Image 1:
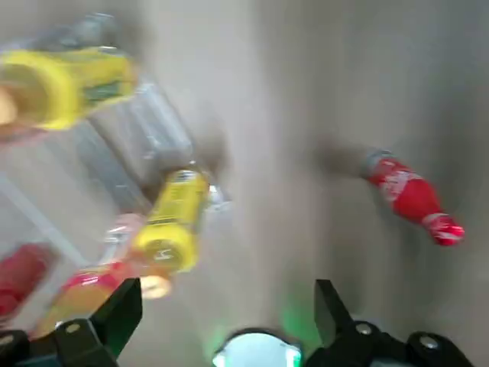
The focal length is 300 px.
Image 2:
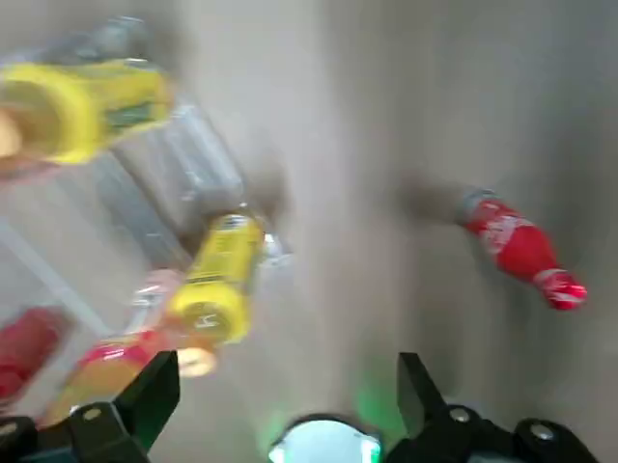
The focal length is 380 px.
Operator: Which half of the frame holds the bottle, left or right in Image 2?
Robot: right
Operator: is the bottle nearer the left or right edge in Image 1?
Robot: right
